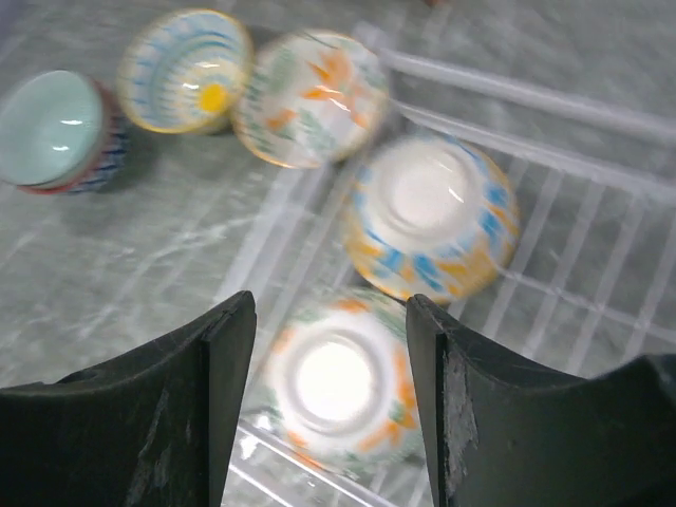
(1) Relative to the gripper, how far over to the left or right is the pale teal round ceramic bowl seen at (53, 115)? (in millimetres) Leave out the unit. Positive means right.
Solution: -277
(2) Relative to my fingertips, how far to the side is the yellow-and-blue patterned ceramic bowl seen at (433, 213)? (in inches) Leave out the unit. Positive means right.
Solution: 2.1
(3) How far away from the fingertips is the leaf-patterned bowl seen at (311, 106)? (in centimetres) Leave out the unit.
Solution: 27.0
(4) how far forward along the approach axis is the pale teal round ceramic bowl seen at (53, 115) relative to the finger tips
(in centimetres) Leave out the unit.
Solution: 26.5
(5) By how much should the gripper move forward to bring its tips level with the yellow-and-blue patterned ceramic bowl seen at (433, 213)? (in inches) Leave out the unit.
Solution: 3.5
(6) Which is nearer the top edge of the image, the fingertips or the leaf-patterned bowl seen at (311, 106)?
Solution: the leaf-patterned bowl seen at (311, 106)
